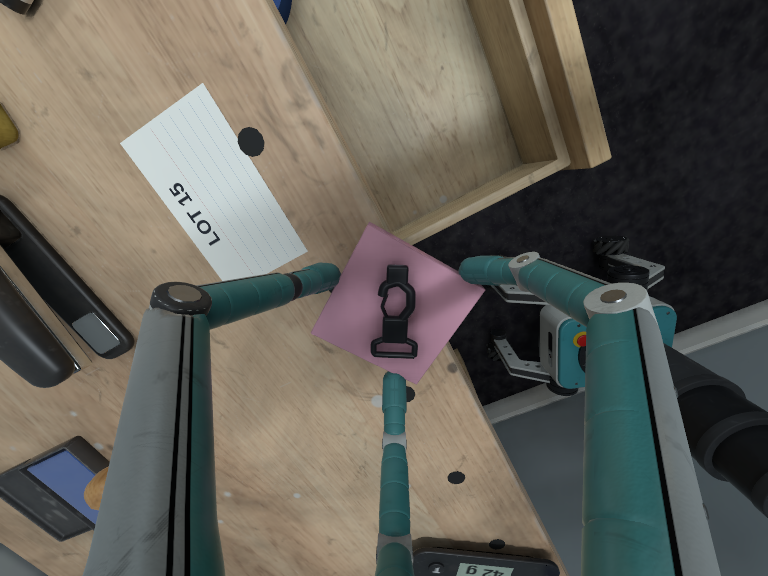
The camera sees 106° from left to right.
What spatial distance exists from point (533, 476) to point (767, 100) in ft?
4.679

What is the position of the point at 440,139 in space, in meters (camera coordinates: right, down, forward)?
(0.066, -0.174, 0.341)

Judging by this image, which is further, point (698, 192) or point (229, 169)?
point (698, 192)

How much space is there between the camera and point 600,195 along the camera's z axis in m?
1.030

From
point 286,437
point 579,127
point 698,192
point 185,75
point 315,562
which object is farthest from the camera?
point 698,192

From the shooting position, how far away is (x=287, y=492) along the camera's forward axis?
322mm

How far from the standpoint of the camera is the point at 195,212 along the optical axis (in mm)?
221

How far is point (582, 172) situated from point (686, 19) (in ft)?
1.528

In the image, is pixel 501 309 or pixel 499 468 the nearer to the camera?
pixel 499 468

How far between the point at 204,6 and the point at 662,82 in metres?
1.312

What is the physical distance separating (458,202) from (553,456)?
43.93 inches

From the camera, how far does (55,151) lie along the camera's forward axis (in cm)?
20.9

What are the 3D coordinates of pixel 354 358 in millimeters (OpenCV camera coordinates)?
(-26, 63, 261)

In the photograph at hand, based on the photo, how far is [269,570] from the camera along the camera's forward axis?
37.2 centimetres

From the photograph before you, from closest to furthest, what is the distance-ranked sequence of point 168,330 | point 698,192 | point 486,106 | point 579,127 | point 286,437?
point 168,330
point 579,127
point 286,437
point 486,106
point 698,192

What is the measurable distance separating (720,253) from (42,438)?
1812 mm

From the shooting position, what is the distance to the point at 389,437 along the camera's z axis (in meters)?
0.163

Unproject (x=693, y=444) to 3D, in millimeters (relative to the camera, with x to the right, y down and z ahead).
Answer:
(549, 277, 517)

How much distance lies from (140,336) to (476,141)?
1.201 feet

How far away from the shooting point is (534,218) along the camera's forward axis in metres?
1.064

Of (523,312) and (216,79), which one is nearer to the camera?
(216,79)

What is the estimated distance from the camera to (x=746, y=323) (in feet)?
3.604

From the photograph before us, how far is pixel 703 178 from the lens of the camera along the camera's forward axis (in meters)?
1.001
